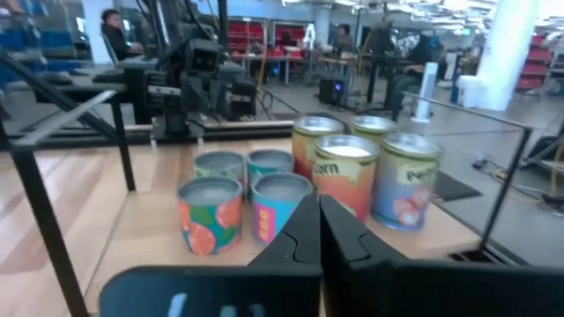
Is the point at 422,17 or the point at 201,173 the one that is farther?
the point at 422,17

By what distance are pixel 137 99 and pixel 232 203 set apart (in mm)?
1028

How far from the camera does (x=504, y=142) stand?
3.854 metres

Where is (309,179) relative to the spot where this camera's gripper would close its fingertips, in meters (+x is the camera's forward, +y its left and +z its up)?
(0.271, -0.015, -0.009)

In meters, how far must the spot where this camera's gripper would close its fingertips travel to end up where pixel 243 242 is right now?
0.214

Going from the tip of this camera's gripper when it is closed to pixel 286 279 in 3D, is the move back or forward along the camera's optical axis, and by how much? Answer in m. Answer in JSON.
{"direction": "back", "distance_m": 0.075}

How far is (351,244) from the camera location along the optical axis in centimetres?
6.8

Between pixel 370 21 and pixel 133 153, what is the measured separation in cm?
506.2

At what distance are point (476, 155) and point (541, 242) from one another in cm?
161.4

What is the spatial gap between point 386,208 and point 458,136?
432.0cm

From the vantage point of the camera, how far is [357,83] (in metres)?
5.018

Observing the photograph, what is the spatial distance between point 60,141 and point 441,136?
424.8 cm

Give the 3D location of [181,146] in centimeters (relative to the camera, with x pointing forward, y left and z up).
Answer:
(69.3, 26.4, 3.0)

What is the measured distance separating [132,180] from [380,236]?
0.330 meters

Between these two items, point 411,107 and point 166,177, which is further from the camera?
point 411,107

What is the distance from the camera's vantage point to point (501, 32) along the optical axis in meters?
4.415

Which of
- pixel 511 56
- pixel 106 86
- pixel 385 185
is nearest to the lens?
pixel 385 185

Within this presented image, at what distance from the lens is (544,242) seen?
1.950 metres

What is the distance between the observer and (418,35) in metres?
4.626

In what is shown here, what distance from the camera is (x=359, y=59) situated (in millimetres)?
4854

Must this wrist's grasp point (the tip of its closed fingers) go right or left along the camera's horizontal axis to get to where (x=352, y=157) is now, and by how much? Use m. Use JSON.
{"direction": "right", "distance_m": 0.052}

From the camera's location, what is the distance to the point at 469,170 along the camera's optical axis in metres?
2.957

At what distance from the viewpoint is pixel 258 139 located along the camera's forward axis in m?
0.774

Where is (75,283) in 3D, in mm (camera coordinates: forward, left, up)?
(199, 152, -89)

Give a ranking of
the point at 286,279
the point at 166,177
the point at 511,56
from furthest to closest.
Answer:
the point at 511,56
the point at 166,177
the point at 286,279

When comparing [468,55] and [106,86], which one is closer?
[106,86]

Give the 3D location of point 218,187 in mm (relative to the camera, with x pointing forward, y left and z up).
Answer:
(306, 77, -31)
